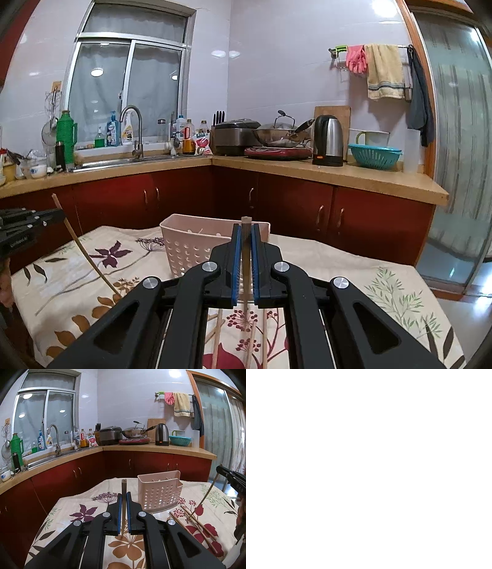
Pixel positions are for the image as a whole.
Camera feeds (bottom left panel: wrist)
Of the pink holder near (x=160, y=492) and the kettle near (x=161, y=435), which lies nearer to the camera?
The nearer one is the pink holder.
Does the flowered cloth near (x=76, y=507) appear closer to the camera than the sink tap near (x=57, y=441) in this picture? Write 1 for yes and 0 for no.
1
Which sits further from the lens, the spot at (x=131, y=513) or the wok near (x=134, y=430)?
That would be the wok near (x=134, y=430).
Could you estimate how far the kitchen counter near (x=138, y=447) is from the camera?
Roughly 80.1 centimeters.
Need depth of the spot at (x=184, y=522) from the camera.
About 26.3 centimeters.
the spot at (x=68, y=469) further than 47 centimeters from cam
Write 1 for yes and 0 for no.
1
